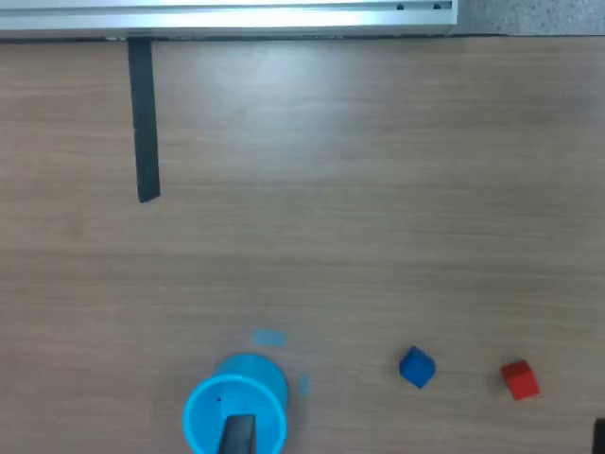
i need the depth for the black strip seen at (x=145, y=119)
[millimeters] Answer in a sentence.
The black strip seen at (x=145, y=119) appears at a camera distance of 576 mm.

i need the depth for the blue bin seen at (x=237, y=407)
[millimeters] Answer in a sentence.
The blue bin seen at (x=237, y=407) appears at a camera distance of 622 mm.

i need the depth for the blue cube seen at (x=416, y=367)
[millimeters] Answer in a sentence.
The blue cube seen at (x=416, y=367) appears at a camera distance of 570 mm.

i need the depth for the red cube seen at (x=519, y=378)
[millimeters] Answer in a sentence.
The red cube seen at (x=519, y=378) appears at a camera distance of 561 mm.

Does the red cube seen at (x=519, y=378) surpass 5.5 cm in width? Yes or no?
no

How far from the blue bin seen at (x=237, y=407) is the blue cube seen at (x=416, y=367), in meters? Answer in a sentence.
distance from the blue cube seen at (x=416, y=367) to the blue bin seen at (x=237, y=407) is roughly 0.196 m

